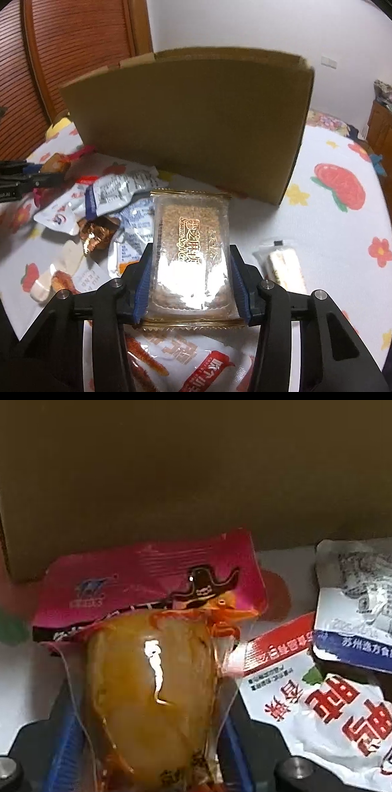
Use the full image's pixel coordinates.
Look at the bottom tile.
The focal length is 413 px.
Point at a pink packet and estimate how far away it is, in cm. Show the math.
Pixel: (150, 573)
Edges: (37, 602), (260, 572)
Size in pixels = sqrt((260 - 37)**2 + (602 - 572)**2) = 225 px
Actual size ~ 7.7 cm
Depth = focal length * actual size / size in pixels = 413 * 7.7 / 225 = 14.1 cm
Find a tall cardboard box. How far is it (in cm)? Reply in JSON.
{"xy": [244, 419], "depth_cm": 13.5}
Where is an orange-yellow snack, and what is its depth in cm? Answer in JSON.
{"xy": [153, 693], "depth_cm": 9.7}
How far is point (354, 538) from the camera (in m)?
0.22
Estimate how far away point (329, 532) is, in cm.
20.7
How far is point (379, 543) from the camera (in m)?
0.22
